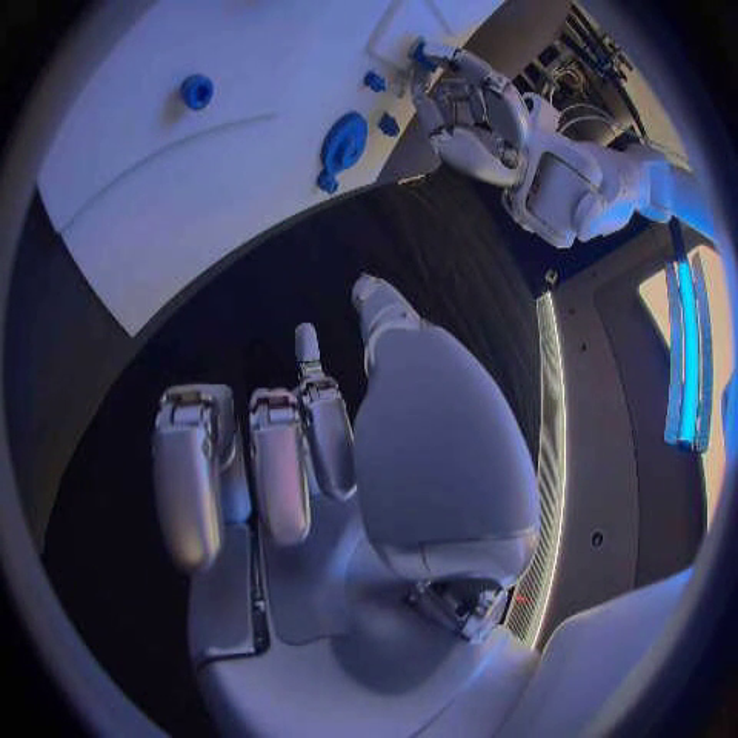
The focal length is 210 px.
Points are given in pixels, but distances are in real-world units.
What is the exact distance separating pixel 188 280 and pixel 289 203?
12.7 cm

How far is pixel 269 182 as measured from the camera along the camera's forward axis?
5.86 inches

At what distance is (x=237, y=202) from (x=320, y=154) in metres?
0.096

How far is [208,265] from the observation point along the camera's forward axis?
0.514ft

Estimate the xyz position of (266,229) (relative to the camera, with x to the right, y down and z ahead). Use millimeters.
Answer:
(-109, -126, 199)

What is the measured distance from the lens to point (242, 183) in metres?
0.124

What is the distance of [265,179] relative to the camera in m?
0.141

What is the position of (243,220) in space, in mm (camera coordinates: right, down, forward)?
(-113, -113, 158)

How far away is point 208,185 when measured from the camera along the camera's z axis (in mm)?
98

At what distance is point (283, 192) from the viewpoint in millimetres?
176

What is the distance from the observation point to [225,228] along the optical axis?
0.144m

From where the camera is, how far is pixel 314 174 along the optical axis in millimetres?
189

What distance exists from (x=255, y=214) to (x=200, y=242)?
61 mm

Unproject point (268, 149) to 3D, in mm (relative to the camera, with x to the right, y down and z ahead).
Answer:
(-75, -139, 118)

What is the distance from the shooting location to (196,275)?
150 mm
